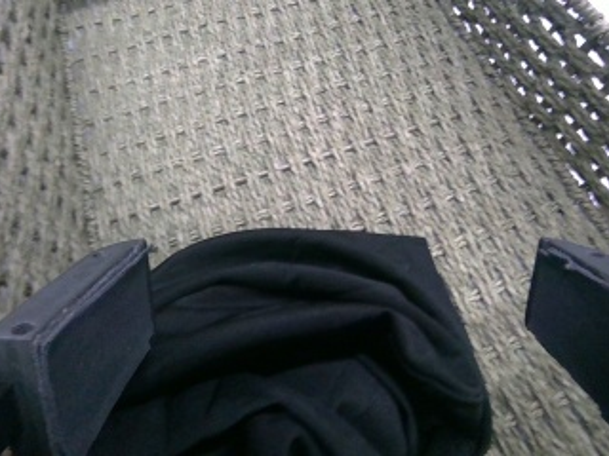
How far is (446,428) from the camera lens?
126 millimetres

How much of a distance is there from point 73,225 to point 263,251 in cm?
10.6

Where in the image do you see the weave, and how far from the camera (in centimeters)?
(282, 124), 24.2 centimeters

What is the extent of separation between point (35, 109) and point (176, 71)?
0.091 metres

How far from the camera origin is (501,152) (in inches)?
9.03

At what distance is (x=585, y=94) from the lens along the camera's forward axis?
0.195 m

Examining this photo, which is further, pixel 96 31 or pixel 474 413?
pixel 96 31

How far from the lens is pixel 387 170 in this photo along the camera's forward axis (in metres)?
0.226

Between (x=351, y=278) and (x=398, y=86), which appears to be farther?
(x=398, y=86)

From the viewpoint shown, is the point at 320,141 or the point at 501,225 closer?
the point at 501,225

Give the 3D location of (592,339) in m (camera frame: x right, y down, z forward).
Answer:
(0.054, 0.021, 0.076)

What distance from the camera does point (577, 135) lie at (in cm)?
20.7

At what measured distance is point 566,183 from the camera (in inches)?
8.72

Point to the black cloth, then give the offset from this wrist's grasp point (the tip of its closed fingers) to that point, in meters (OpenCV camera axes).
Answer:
(311, 350), offset (-0.008, 0.029, 0.008)

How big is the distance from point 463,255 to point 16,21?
25.5cm

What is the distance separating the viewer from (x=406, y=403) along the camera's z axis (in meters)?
0.120

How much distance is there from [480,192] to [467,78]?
79mm

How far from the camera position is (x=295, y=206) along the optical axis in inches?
8.61

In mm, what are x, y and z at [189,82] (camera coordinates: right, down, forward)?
(-71, -90, 256)
